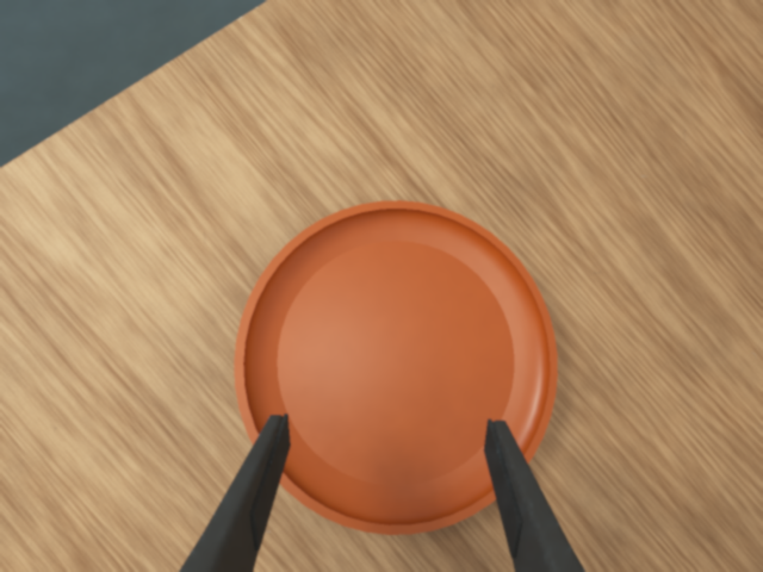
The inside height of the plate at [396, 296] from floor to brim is 0.9 cm.
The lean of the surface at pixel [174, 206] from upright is 90°.
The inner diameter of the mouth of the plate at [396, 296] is 12.8 cm.
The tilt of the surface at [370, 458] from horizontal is 0°.
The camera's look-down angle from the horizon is 78°.
